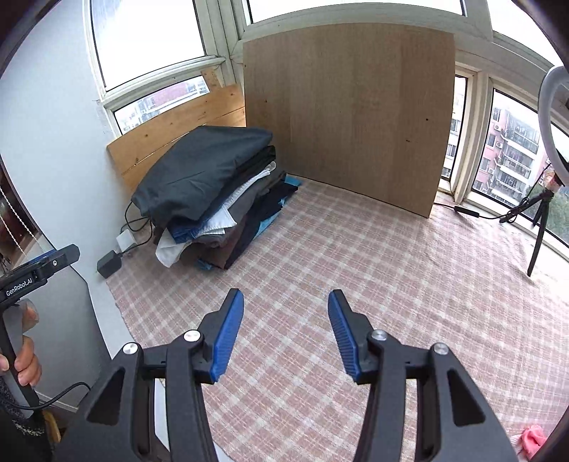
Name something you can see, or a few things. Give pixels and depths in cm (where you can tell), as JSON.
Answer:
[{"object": "dark grey garment", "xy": [199, 174], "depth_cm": 37.1}, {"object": "bare checked cloth", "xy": [356, 270], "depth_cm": 35.9}, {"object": "tripod", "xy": [544, 199]}]

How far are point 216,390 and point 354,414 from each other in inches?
7.60

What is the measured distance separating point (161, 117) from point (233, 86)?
262mm

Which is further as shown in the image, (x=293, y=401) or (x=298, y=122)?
(x=298, y=122)

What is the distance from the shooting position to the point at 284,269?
0.383 metres

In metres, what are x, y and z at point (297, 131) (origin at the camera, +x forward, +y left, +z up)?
(0.482, -0.029, 0.253)

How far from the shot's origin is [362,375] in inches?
2.48

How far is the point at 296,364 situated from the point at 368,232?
282mm

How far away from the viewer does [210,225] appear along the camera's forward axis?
1.148ft

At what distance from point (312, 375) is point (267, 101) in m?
0.590

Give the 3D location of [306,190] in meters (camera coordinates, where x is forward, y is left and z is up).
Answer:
(0.541, -0.054, 0.118)

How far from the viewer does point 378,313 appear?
0.977 ft

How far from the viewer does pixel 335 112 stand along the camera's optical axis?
0.401 m

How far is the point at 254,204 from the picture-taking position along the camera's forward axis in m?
0.421

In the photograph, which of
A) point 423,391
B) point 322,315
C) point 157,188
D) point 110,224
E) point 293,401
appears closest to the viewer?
point 423,391

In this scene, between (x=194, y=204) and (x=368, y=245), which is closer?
(x=194, y=204)

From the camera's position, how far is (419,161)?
1.130 ft

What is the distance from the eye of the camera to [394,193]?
41.4 cm
